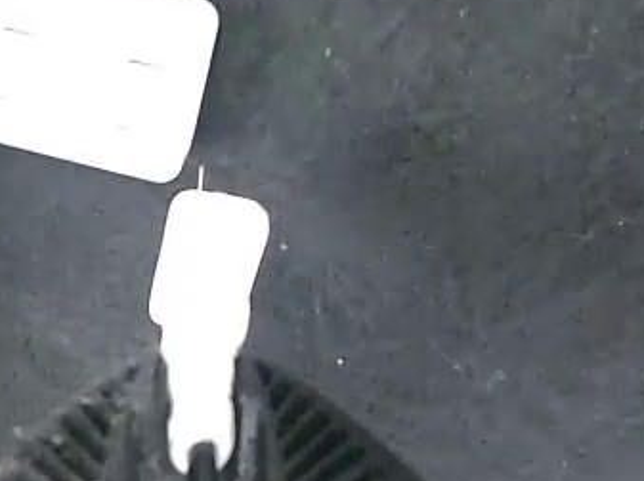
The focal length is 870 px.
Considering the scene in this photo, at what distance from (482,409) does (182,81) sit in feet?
0.34

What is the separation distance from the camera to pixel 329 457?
10.5 cm

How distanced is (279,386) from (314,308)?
0.07m

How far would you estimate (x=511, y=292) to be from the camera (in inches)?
7.33

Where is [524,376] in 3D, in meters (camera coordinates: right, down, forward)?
(0.045, 0.030, 0.197)

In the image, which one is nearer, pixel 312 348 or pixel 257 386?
pixel 257 386

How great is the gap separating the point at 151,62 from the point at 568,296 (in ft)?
0.33

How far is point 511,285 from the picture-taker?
0.18 m

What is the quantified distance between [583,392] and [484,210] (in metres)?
0.05

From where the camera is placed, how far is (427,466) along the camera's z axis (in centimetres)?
21.0

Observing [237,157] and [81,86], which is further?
[237,157]

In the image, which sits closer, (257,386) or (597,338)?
(257,386)

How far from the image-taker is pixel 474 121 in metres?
0.17

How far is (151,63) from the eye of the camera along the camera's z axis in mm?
144

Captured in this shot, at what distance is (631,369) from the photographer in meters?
0.20

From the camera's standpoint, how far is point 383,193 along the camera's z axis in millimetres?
174

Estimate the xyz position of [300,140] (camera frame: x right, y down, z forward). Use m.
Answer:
(-0.004, -0.019, 0.168)

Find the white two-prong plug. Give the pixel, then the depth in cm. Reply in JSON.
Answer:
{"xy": [209, 285], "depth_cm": 12.1}

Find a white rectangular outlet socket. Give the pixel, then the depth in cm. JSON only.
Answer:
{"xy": [60, 60], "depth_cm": 14.2}
